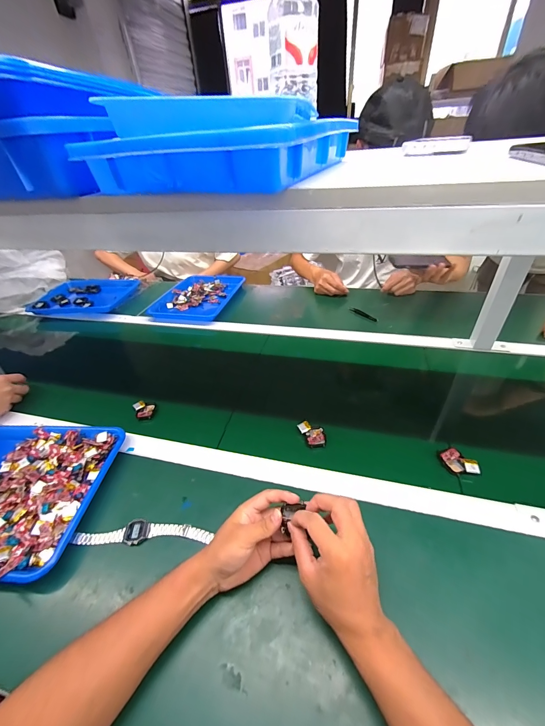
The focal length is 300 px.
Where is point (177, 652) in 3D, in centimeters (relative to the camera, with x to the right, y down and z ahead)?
(-10.6, 32.4, 33.0)

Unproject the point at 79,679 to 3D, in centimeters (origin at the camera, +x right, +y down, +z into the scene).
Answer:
(-18.1, 29.7, 27.7)

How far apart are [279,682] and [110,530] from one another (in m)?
0.293

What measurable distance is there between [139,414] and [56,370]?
4.221 ft

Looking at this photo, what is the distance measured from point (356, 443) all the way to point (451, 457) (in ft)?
0.491

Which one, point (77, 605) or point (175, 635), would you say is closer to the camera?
point (175, 635)

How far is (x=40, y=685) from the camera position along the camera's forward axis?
0.899 ft

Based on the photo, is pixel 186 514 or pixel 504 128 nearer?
pixel 186 514

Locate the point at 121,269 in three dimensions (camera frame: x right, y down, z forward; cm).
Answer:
(-65.5, -40.7, 128.0)

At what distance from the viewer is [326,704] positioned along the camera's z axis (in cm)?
29.5

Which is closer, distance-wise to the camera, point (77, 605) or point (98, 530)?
point (77, 605)

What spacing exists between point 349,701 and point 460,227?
18.11 inches

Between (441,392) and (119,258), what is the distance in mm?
1357

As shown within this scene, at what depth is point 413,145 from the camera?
380 mm

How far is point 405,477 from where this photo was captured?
19.13 inches

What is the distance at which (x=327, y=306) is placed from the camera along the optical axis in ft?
3.245

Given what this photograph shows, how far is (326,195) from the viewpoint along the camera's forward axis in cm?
25.1

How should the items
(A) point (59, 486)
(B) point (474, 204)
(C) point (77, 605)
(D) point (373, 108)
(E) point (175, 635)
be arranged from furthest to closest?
(D) point (373, 108), (A) point (59, 486), (C) point (77, 605), (E) point (175, 635), (B) point (474, 204)

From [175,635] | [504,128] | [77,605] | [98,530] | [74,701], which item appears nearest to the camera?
[74,701]

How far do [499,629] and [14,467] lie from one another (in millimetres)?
746

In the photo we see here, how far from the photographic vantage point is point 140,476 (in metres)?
0.497

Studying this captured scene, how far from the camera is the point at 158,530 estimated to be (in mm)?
437

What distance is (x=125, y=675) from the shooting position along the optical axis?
29.4 centimetres
